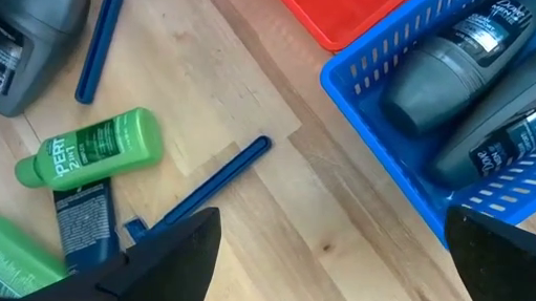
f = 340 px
For the fingers to line up with the bottle at <106, 149>, the hand should shift 14.0 centimeters left.
Laterally, the blue basket at <516, 191> lies away from the gripper tips by 9.4 centimeters right.
From the look of it, the blue basket at <516, 191> is 17.0 centimeters from the camera.
The photo places the bottle at <106, 149> at a depth of 21.6 centimeters.
